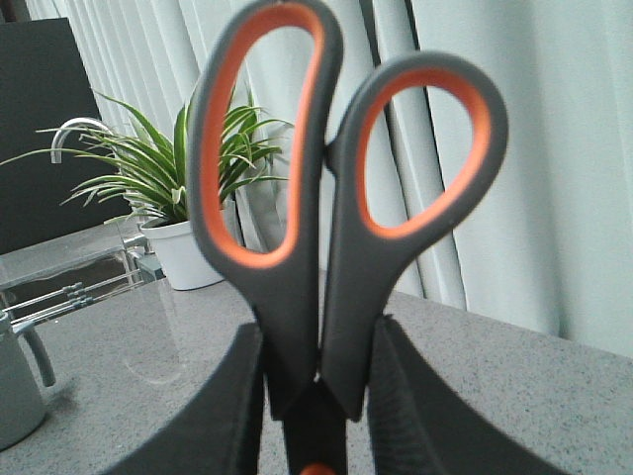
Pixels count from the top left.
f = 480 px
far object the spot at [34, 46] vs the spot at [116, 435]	The spot at [34, 46].
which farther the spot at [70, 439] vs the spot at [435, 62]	The spot at [70, 439].
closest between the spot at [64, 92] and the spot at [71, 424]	The spot at [71, 424].
